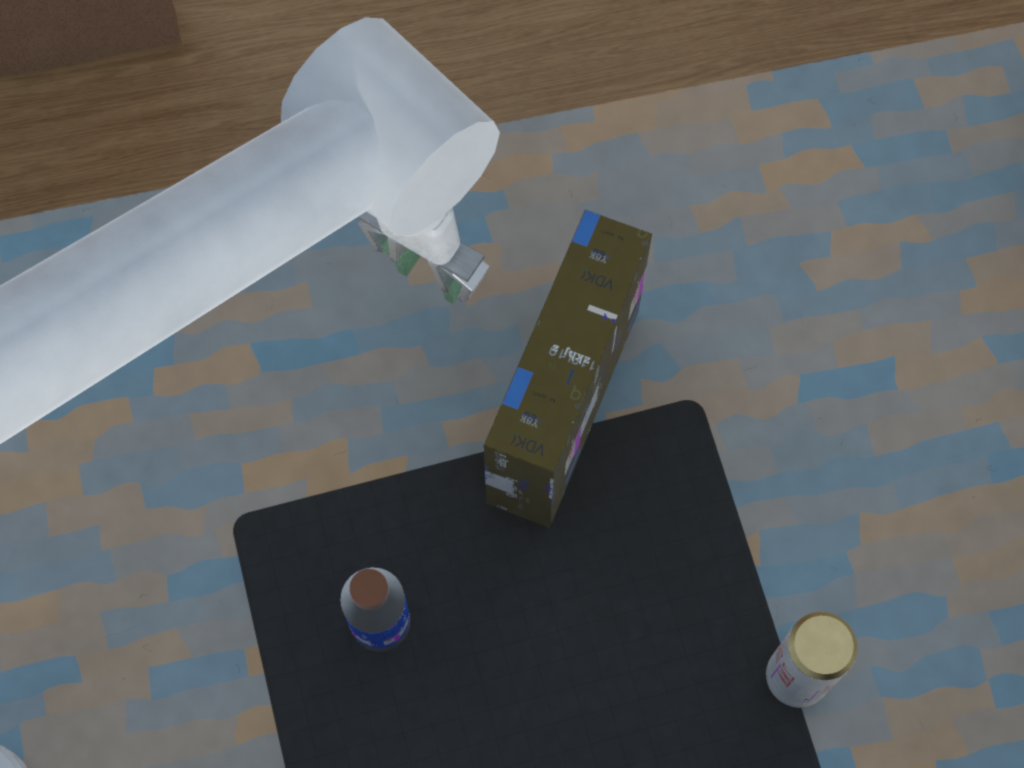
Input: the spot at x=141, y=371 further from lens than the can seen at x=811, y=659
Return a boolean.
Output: true
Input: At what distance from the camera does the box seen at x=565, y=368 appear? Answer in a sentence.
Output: Seen from the camera, the box seen at x=565, y=368 lies at a depth of 137 cm.
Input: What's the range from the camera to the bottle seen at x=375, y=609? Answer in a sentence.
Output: The camera sees the bottle seen at x=375, y=609 at a depth of 136 cm.
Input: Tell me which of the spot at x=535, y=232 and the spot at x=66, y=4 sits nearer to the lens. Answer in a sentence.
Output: Between the spot at x=535, y=232 and the spot at x=66, y=4, the one closer to the camera is the spot at x=535, y=232.
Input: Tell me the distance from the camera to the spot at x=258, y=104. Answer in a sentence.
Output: In camera coordinates, the spot at x=258, y=104 has a depth of 250 cm.
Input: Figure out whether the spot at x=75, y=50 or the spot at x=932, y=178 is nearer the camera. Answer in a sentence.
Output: Between the spot at x=932, y=178 and the spot at x=75, y=50, the lens is nearest to the spot at x=932, y=178.
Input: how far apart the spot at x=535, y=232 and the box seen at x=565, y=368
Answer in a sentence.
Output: The estimated distance from the box seen at x=565, y=368 to the spot at x=535, y=232 is 26 cm.
